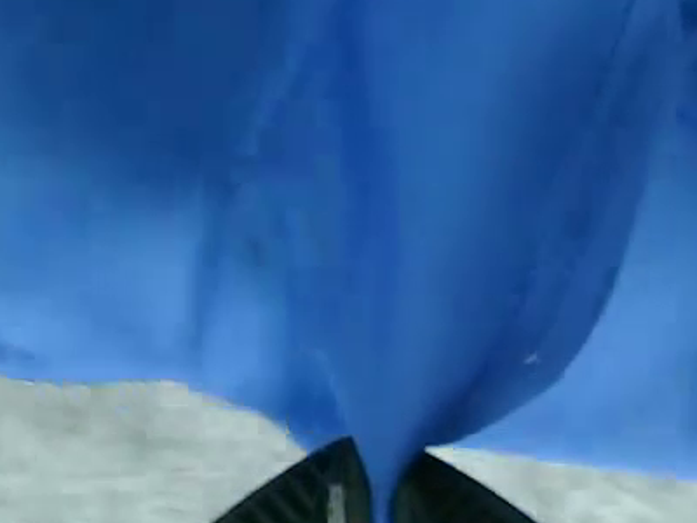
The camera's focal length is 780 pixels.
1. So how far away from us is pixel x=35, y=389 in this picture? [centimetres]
21.9
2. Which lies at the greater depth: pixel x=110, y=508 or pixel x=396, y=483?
pixel x=110, y=508
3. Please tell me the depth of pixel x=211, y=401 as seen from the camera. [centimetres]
21.6
